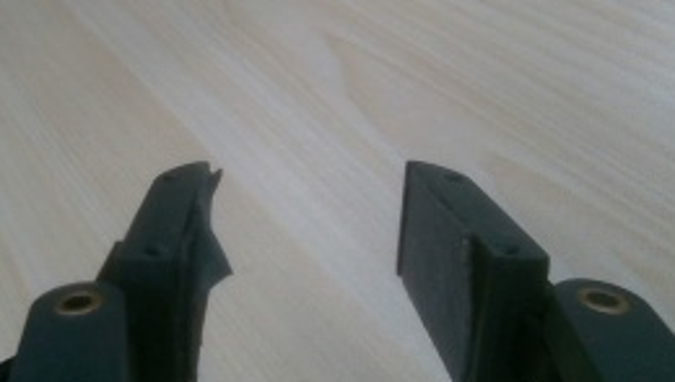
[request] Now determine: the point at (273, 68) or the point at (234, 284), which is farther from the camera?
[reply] The point at (273, 68)
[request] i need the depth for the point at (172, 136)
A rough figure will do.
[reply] Around 21 centimeters
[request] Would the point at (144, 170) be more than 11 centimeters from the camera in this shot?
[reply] Yes
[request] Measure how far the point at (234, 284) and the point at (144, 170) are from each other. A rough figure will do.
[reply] Around 6 centimeters
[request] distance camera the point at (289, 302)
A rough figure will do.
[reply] Around 17 centimeters
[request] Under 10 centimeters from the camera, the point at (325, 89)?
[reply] No
